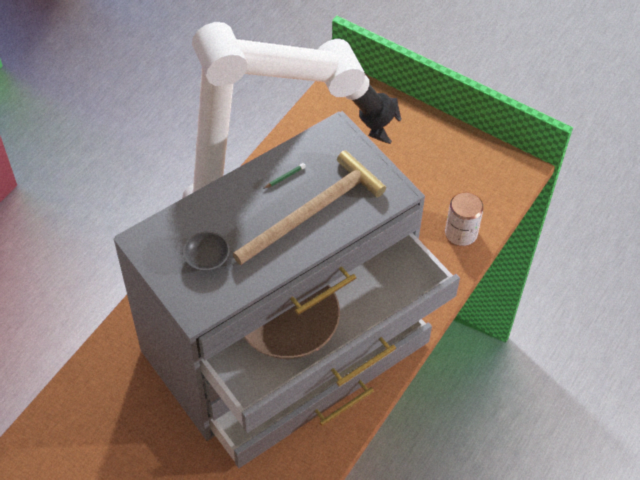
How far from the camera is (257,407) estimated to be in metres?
1.961

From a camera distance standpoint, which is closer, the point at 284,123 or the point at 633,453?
the point at 284,123

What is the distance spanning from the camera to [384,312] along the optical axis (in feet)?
7.050

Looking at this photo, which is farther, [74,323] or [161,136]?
[161,136]

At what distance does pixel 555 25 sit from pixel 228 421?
2411mm

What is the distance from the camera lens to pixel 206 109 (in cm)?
215.4

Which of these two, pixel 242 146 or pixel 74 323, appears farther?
pixel 242 146

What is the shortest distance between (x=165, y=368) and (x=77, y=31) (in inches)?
85.10

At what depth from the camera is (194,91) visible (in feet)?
12.877

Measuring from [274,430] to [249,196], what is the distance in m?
0.466

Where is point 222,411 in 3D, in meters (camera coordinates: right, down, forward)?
(-0.189, 0.332, 2.190)

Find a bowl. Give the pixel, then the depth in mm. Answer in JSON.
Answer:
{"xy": [206, 251], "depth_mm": 2025}

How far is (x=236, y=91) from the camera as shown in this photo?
3927 mm

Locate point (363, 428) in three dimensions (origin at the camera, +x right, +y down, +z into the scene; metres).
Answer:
(0.088, 0.382, 2.294)

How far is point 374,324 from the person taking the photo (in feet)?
6.798

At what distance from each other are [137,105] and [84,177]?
0.345 metres

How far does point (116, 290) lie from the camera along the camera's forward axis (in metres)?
3.464

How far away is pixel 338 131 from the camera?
219.2cm
